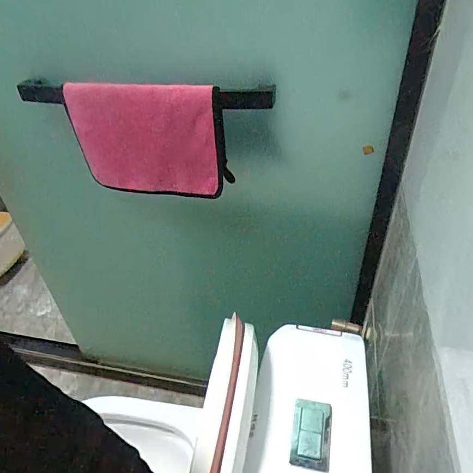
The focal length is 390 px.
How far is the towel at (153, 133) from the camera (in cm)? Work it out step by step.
Endpoints: (73, 131), (222, 131)
Physical size ≈ 27.2 cm
Size in pixels = 222 - 73 = 149 px
Distance from the camera = focal length · physical size / size in pixels = 390 · 27.2 / 149 = 71.2 cm
